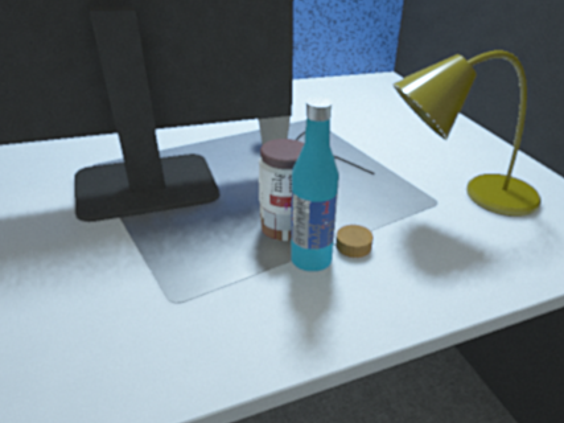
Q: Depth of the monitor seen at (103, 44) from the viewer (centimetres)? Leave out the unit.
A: 67.4
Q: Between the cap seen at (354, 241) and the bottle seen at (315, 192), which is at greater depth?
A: cap
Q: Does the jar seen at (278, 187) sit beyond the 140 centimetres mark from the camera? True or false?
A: False.
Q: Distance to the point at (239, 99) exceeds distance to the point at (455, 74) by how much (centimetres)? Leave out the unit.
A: 17.3
